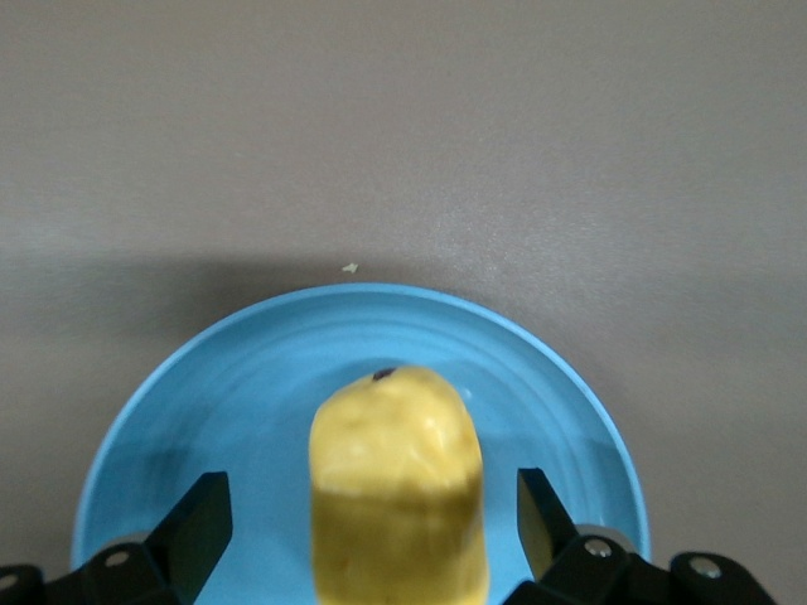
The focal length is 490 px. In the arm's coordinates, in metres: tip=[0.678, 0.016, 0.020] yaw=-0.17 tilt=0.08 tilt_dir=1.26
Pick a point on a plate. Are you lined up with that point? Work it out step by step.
Plate: at (228, 403)
Spot straight below the gripper: (374, 482)
Gap right in the picture: about -0.054 m
Gap up in the picture: about 0.023 m
Picture right, in the arm's axes = (cos(yaw), sin(yaw)) = (cos(-0.17), sin(-0.17)) = (0.986, -0.169)
Picture up, in the arm's axes = (-sin(yaw), cos(yaw)) = (0.169, 0.986)
Move = gap right * picture right + gap up * picture up = -0.054 * (0.986, -0.169) + 0.023 * (0.169, 0.986) = (-0.049, 0.032) m
Goal = tip + move = (0.678, 0.016) + (-0.049, 0.032) = (0.629, 0.048) m
Length of the move = sqrt((-0.049)^2 + 0.032^2) = 0.059 m
Lined up (within 0.02 m)? 0.059 >= 0.02, so no
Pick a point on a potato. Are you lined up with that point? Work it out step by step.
Potato: at (396, 493)
Spot straight below the gripper: (374, 482)
Gap right in the picture: about 0.008 m
Gap up in the picture: about 0.003 m
Picture right, in the arm's axes = (cos(yaw), sin(yaw)) = (cos(-0.17), sin(-0.17)) = (0.986, -0.169)
Picture up, in the arm's axes = (-sin(yaw), cos(yaw)) = (0.169, 0.986)
Move = gap right * picture right + gap up * picture up = 0.008 * (0.986, -0.169) + 0.003 * (0.169, 0.986) = (0.008, 0.002) m
Goal = tip + move = (0.678, 0.016) + (0.008, 0.002) = (0.686, 0.018) m
Length of the move = sqrt(0.008^2 + 0.002^2) = 0.008 m
Lined up (within 0.02 m)? 0.008 < 0.02, so yes
